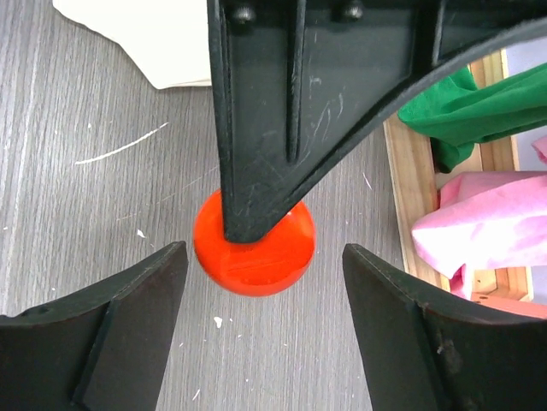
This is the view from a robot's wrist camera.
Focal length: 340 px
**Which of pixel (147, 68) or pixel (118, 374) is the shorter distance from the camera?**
pixel (118, 374)

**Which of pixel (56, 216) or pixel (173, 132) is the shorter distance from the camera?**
pixel (56, 216)

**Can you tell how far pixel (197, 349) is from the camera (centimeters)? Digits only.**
29.7

